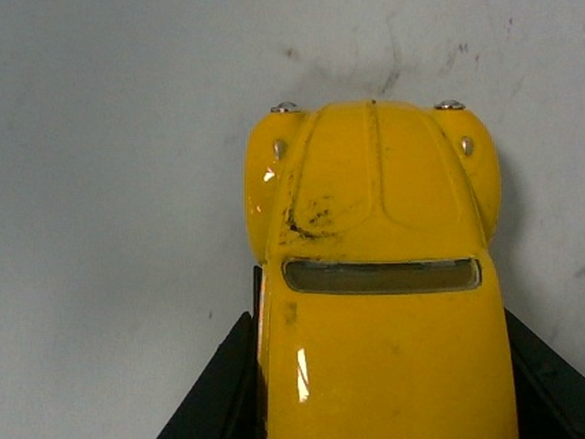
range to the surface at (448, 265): 3.4in
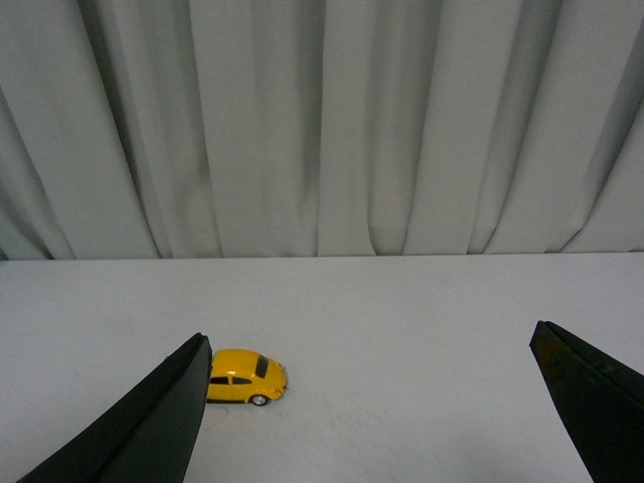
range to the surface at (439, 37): 16.4in
